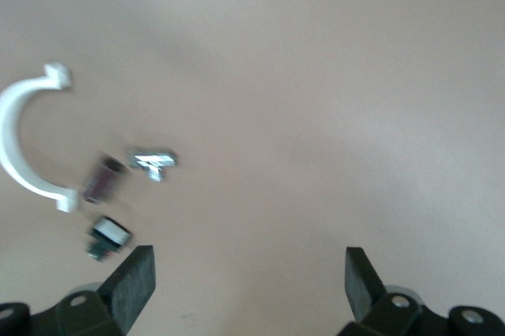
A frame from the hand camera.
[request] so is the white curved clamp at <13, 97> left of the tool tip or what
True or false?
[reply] True
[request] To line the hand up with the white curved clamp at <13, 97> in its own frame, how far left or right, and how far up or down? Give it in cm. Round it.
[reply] left: 32 and up: 10
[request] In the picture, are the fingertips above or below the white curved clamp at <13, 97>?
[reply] Below
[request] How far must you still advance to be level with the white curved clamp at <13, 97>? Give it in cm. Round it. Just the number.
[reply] 26
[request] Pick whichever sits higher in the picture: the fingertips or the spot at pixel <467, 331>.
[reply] The fingertips
